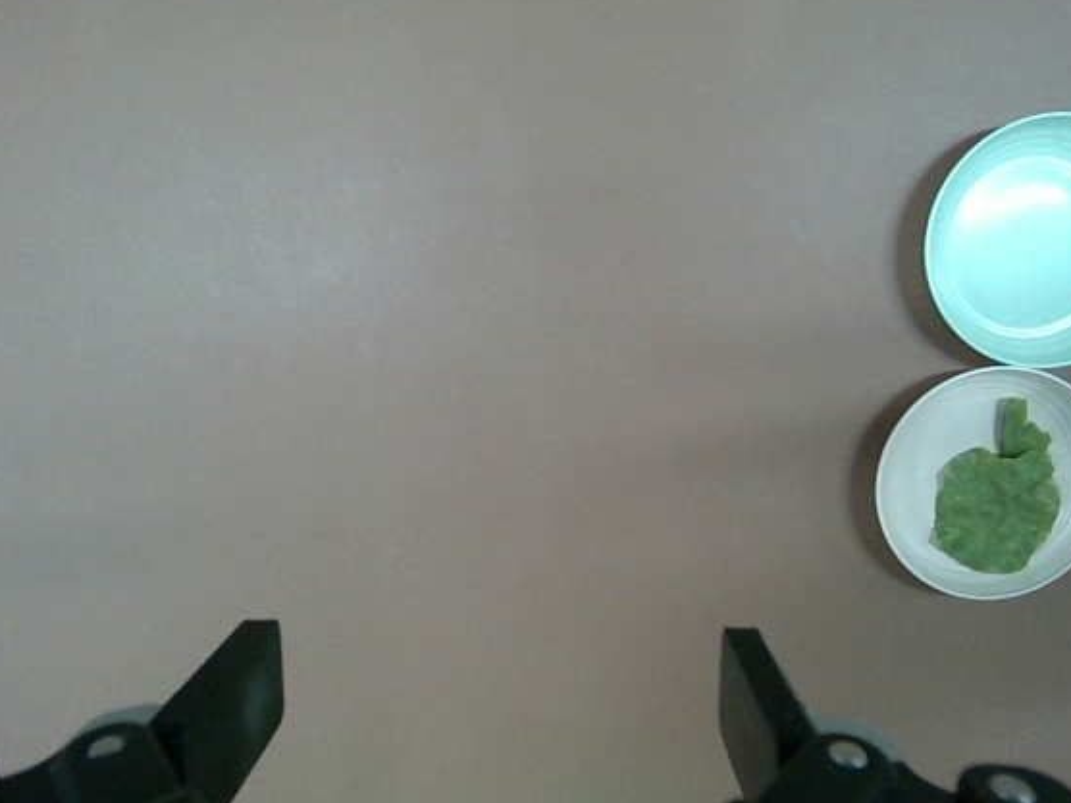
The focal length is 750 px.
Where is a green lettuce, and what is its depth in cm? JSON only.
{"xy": [998, 499], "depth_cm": 62.4}
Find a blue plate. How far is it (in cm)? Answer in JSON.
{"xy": [1041, 243], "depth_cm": 59.8}
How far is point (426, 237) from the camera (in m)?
0.607
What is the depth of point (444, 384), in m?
0.624
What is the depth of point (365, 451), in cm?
63.2
